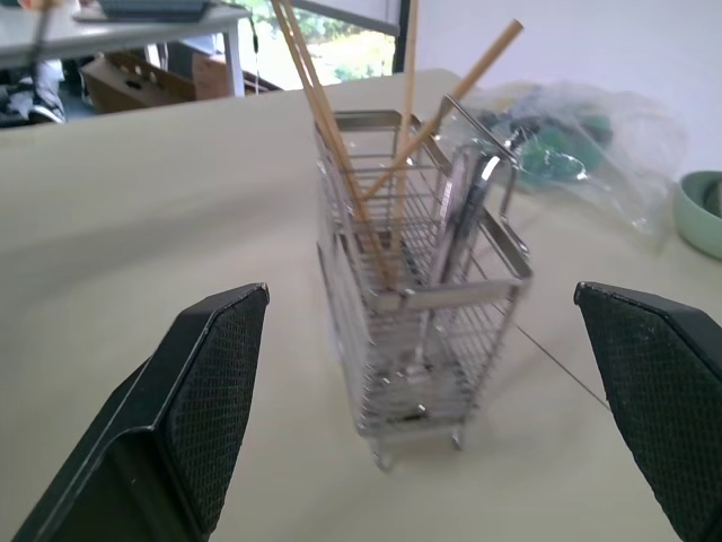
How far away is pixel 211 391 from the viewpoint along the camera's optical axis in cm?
6.9

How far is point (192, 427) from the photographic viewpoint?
63 mm

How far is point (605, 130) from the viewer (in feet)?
1.815

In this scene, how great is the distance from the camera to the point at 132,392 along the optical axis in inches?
2.40

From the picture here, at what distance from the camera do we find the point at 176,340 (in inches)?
2.74

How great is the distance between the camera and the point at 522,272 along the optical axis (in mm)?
212

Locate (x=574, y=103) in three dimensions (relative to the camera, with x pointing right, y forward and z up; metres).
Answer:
(0.288, 0.583, 0.220)

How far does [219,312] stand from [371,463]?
0.231 m

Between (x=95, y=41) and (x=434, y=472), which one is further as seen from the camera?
(x=95, y=41)

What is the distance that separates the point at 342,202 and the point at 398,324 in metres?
0.073

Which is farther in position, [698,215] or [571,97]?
[571,97]

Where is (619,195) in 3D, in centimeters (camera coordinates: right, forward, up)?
(30.2, 50.7, 8.6)

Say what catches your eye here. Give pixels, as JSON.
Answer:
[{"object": "metal spoon", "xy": [466, 215]}]

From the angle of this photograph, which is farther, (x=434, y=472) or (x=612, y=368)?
(x=434, y=472)

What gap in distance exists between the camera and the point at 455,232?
0.248m

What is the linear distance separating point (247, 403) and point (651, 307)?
0.076 metres

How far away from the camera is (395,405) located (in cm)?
26.9
